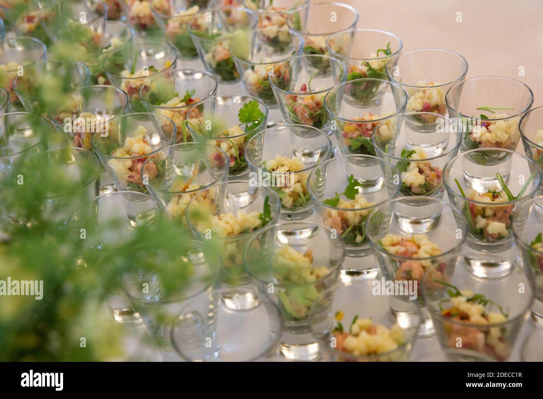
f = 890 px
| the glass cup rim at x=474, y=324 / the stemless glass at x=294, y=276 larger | The stemless glass |
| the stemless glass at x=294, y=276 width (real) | 5.2 centimetres |
